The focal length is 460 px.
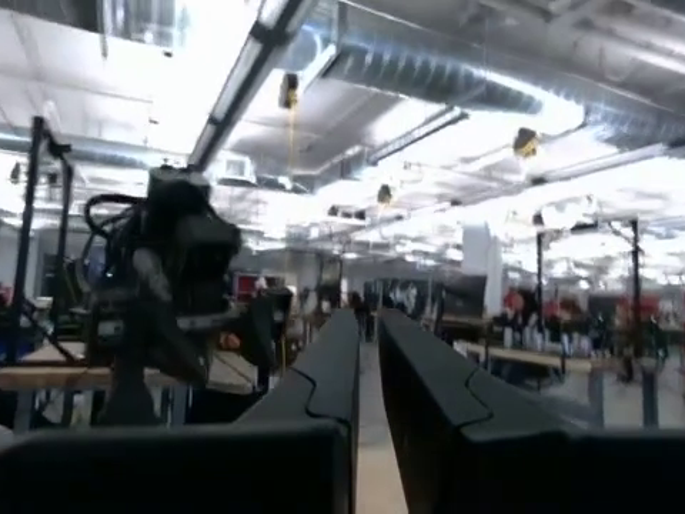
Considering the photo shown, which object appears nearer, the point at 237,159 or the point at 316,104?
the point at 316,104

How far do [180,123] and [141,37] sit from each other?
1493mm

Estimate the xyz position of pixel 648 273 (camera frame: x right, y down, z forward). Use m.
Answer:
(2.726, 0.147, 4.253)

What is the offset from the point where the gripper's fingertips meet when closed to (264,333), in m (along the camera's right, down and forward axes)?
(-0.074, 0.049, 0.295)

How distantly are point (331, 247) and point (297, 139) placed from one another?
3.822 ft

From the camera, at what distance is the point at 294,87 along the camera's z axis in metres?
3.704

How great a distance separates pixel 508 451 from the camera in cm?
5.0

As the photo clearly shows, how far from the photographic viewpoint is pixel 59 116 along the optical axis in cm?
410.2

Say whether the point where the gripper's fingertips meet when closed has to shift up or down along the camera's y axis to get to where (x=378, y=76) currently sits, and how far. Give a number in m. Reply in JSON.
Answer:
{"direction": "up", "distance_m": 1.201}

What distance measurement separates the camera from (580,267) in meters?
4.473

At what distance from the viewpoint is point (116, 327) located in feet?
1.156

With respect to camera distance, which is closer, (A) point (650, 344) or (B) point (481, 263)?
(A) point (650, 344)

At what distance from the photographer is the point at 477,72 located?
305.7 cm

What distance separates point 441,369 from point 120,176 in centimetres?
506.1

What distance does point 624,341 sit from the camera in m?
3.730

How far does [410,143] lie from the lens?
4489mm

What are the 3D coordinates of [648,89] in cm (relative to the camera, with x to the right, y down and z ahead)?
(227.2, -124.8, 353.7)

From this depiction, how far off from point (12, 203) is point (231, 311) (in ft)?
16.358

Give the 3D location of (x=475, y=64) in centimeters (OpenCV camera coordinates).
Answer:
(86.5, -125.2, 305.2)

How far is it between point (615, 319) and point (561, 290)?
638 millimetres

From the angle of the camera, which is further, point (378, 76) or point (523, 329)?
point (523, 329)

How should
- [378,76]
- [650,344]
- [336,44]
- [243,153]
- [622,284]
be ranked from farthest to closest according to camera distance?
[243,153] → [622,284] → [650,344] → [378,76] → [336,44]

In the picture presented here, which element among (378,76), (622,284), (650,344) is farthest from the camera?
(622,284)

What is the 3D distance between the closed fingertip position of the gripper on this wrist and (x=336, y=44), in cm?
290.3

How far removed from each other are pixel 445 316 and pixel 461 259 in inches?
24.51

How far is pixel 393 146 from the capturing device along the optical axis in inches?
180.98

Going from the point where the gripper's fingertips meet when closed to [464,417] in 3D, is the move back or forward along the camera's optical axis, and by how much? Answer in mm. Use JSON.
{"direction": "back", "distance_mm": 47}
